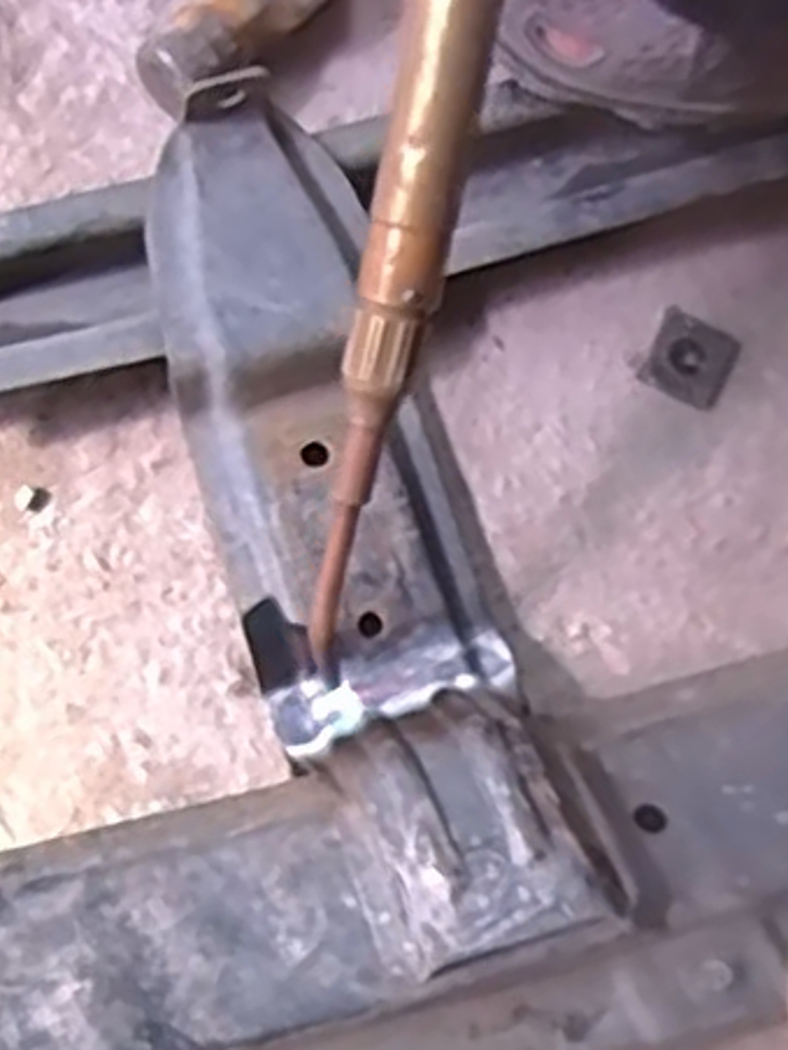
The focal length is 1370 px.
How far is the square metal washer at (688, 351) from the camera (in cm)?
56.8
